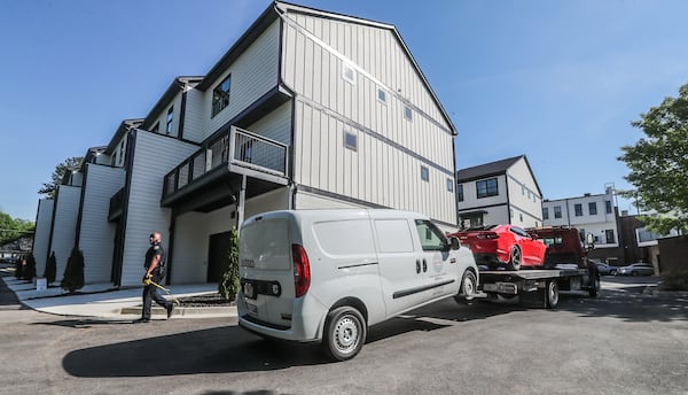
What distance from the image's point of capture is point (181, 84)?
54.5 ft

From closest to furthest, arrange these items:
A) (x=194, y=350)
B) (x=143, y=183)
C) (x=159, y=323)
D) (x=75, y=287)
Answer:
(x=194, y=350) → (x=159, y=323) → (x=75, y=287) → (x=143, y=183)

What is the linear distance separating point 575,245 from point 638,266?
2936 cm

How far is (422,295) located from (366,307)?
1.30m

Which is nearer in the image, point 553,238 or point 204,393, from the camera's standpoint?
point 204,393

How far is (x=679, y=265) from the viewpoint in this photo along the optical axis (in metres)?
21.4

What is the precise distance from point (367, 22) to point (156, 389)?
53.2ft

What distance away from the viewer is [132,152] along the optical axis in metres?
13.6

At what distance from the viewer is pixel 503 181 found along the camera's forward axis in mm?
28641

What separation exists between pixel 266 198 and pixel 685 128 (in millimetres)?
18855

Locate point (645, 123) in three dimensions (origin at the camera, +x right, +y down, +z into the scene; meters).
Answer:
(15.02, -3.69, 16.52)

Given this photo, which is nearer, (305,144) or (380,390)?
(380,390)

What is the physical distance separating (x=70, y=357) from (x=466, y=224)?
29213 millimetres

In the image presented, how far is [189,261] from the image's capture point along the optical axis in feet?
48.4

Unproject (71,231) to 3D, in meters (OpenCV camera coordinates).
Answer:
(-16.45, 2.04, 19.98)

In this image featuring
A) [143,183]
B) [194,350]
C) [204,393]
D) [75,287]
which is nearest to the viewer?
[204,393]

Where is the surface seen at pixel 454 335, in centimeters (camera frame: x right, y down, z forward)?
(175, 218, 522)

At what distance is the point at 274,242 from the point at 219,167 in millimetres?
6566

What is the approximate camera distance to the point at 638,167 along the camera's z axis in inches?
642

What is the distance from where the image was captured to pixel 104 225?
1742cm

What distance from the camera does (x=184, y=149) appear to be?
1531 cm

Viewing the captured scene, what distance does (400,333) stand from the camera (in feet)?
17.7

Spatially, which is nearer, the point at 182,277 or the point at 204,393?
the point at 204,393
